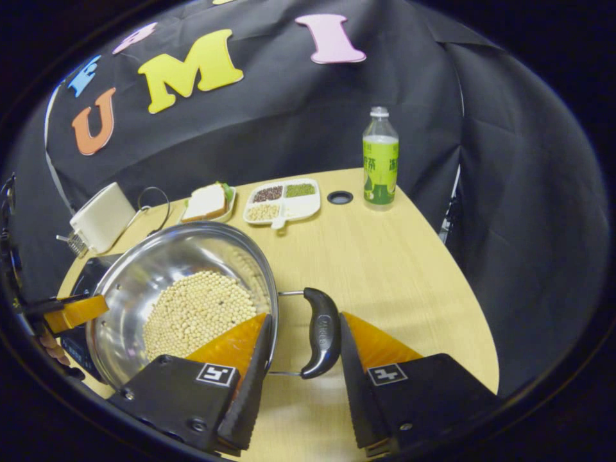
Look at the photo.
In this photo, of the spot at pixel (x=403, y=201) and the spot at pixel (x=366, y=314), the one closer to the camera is the spot at pixel (x=366, y=314).
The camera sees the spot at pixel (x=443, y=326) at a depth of 179 mm.
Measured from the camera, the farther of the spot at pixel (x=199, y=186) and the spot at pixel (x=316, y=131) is the spot at pixel (x=199, y=186).
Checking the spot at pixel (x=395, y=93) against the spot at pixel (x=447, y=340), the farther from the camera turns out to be the spot at pixel (x=395, y=93).
